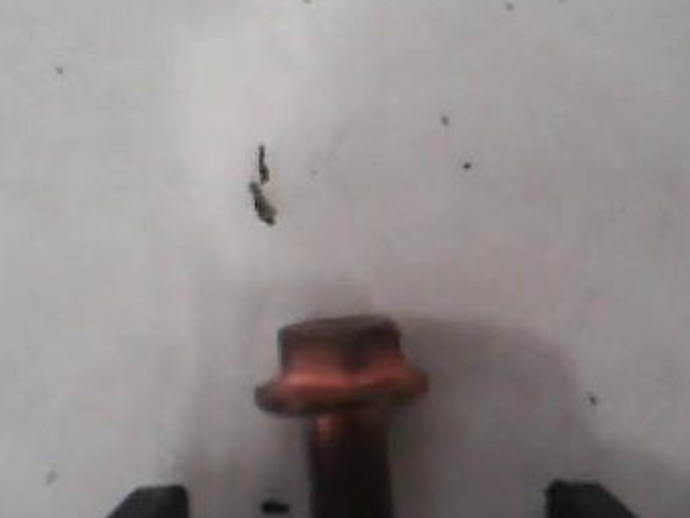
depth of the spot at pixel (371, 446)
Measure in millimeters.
123
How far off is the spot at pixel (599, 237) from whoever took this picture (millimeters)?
130
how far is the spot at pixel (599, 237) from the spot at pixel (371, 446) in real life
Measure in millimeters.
40
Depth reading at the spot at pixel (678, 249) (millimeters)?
129
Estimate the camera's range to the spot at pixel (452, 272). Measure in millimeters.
131
